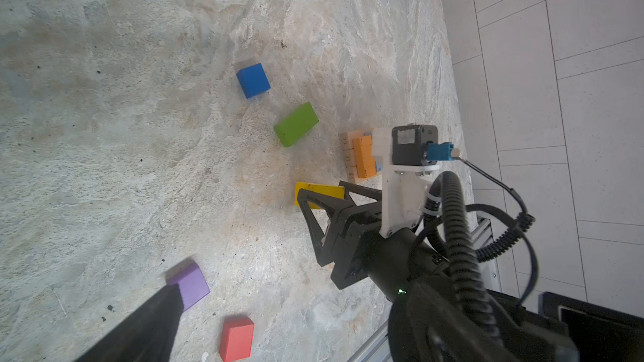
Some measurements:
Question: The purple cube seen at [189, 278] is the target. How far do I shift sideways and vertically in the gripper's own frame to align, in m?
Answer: Left by 0.099 metres; down by 0.114 metres

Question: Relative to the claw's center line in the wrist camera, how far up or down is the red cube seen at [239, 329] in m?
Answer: Down by 0.180 metres

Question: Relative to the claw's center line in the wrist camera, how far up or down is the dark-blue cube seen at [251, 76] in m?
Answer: Up by 0.037 metres

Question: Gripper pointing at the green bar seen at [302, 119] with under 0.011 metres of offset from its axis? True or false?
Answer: False

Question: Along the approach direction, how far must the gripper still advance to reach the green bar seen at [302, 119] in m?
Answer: 0.250 metres

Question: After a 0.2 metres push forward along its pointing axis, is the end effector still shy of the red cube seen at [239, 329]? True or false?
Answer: False

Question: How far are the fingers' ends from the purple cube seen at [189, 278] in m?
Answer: 0.182 metres

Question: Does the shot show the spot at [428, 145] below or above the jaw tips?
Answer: Above

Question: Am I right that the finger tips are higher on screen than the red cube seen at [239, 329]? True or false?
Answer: True

